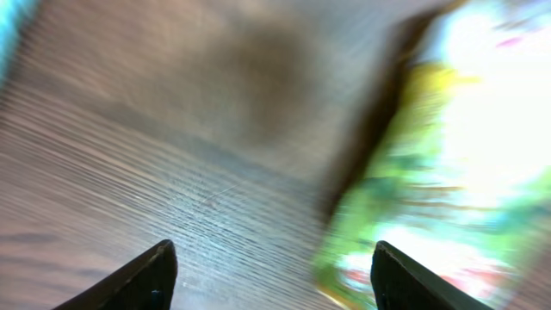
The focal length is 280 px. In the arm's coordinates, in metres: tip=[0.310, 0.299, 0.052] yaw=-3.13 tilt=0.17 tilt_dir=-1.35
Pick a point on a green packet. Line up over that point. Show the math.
Green packet: at (448, 197)
Spot straight below the gripper: (277, 191)
Offset right in the picture ≈ 0.089 m
Offset up in the picture ≈ -0.001 m
Picture right, in the arm's axes = (cos(yaw), sin(yaw)) = (cos(-3.13), sin(-3.13)) = (-1.000, -0.012)
Picture up, in the arm's axes = (-sin(yaw), cos(yaw)) = (0.012, -1.000)
Move = offset right · picture right + offset up · picture up = 0.089 · (-1.000, -0.012) + (-0.001) · (0.012, -1.000) = (-0.089, 0.000) m
Goal = tip + move = (0.310, 0.299) + (-0.089, 0.000) = (0.221, 0.299) m
Length of the move = √((-0.089)² + 0.000²) = 0.089 m
Lined up before moving (within 0.02 m)? 0.089 ≥ 0.02, so no
